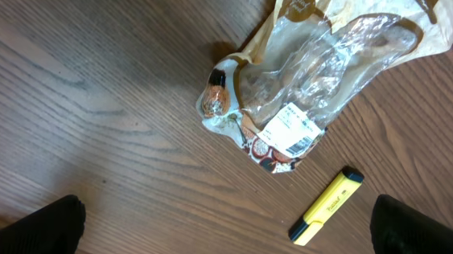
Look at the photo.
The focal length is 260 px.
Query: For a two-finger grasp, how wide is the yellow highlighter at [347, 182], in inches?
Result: approximately 1.0 in
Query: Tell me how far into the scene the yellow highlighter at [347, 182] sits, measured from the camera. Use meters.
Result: approximately 0.276 m
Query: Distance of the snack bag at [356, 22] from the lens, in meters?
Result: approximately 0.178 m
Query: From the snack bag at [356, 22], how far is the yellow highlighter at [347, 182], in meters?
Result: approximately 0.171 m
